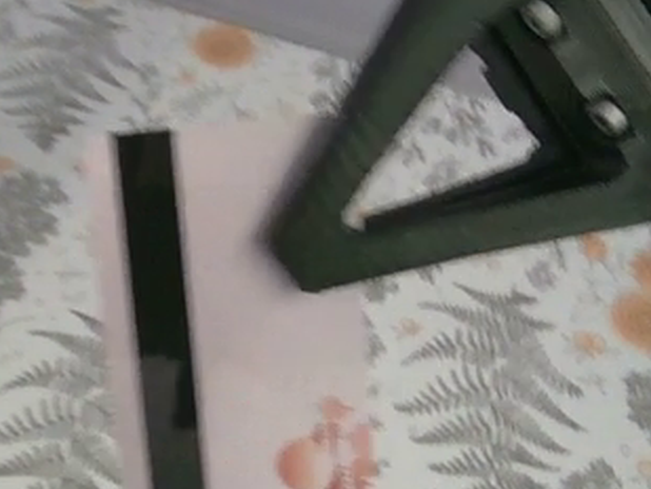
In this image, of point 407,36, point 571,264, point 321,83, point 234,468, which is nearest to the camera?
point 407,36

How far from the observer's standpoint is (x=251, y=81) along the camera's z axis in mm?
662

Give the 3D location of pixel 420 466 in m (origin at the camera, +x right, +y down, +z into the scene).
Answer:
(0.048, 0.118, 0.497)

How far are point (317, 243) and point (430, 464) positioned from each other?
1.129 ft

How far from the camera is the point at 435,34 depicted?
0.167 meters

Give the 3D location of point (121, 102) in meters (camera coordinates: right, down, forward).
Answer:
(-0.145, -0.100, 0.634)

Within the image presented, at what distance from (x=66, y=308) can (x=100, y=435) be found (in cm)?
8.5

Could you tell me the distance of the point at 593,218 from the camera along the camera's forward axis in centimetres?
17.7

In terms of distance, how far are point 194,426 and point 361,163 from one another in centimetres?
6.4

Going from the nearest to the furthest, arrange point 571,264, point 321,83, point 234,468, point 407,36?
1. point 407,36
2. point 234,468
3. point 571,264
4. point 321,83

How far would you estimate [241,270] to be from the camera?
0.184 meters

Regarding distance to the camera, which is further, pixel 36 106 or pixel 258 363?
pixel 36 106

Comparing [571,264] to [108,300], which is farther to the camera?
[571,264]

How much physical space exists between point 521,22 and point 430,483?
36.1 cm

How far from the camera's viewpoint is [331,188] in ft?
0.584

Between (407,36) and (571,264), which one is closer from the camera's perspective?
(407,36)

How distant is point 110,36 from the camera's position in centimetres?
67.4

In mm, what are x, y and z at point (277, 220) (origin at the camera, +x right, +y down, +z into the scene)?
(-10, -5, 182)

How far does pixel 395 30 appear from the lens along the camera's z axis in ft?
0.579

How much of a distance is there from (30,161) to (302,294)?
17.71 inches

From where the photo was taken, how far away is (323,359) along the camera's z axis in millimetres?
190

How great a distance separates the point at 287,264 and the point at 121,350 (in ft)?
0.126

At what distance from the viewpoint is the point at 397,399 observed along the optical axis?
0.520 m
